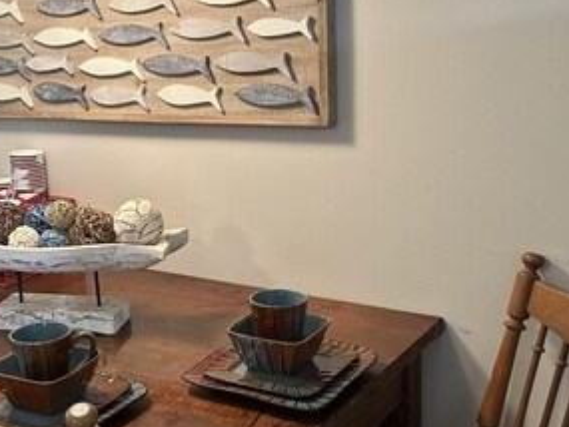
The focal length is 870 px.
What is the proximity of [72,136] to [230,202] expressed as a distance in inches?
18.3

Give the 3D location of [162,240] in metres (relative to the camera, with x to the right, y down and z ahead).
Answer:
(-0.24, 0.05, 1.70)

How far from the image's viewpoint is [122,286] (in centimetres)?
197

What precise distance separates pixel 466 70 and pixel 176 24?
2.05 feet

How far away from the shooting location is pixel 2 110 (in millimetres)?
2175

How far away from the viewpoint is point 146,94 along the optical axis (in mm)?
1960

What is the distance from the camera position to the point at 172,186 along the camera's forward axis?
6.63 feet

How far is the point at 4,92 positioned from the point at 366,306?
1057 millimetres

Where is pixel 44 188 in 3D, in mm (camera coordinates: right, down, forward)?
(-607, -64, 2159)

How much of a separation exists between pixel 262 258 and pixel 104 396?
26.0 inches

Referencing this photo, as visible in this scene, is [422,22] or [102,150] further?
[102,150]

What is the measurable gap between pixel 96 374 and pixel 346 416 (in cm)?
43

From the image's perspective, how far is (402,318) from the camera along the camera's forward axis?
5.81 feet

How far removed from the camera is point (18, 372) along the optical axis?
1.32 metres

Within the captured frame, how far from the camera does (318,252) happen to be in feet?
6.17

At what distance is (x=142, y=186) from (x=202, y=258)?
0.74ft

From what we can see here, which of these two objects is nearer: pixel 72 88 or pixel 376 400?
pixel 376 400

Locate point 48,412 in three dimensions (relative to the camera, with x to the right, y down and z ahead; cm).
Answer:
(-36, 30, 129)

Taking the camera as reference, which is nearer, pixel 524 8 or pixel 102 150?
pixel 524 8

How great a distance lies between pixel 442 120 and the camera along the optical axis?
5.55 feet

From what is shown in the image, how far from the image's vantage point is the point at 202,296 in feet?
6.29
